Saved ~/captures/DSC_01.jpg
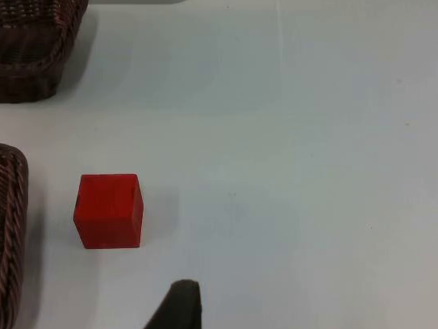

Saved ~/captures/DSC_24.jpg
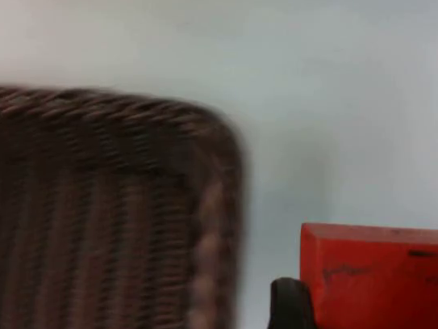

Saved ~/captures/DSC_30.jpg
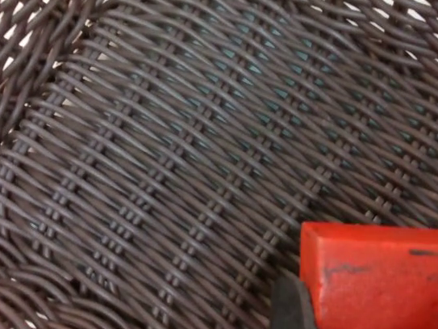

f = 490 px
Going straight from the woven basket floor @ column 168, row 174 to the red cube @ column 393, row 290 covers 93 millimeters.
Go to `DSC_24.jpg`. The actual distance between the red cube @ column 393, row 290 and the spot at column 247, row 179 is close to 225 millimeters.
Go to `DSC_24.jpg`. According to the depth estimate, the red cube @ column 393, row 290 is 92 millimeters from the camera.
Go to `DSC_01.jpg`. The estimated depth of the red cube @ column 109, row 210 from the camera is 405 millimeters.
